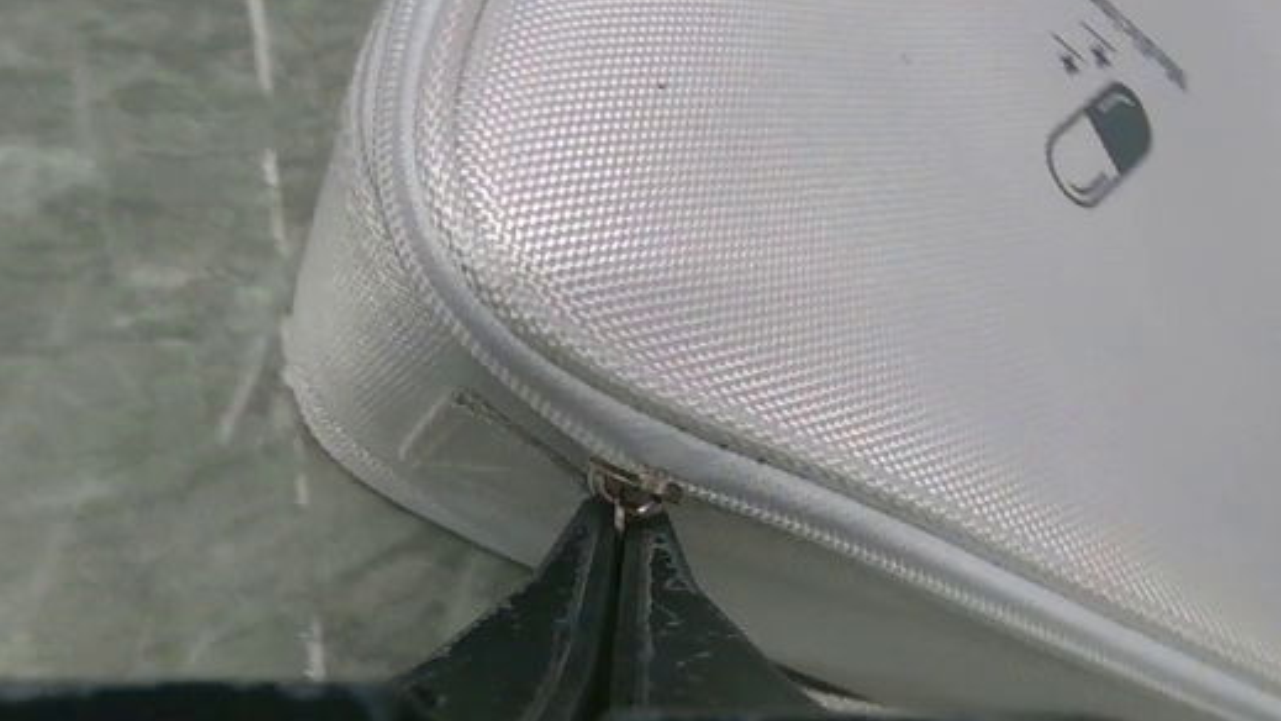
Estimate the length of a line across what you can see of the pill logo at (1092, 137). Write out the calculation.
Physical size ≈ 1.6 cm
Edges: (1071, 116), (1129, 174)
Apparent size = sqrt((1129 - 1071)^2 + (174 - 116)^2) = 82 px
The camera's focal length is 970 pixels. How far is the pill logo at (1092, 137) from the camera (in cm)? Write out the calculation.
Depth = focal length * physical size / apparent size = 970 * 1.6 / 82 = 18.9 cm
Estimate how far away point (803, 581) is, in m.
0.149
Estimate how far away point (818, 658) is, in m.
0.182
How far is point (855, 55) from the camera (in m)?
0.158
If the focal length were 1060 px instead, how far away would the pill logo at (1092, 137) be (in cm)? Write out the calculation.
Depth = focal length * physical size / apparent size = 1060 * 1.6 / 82 = 20.7 cm
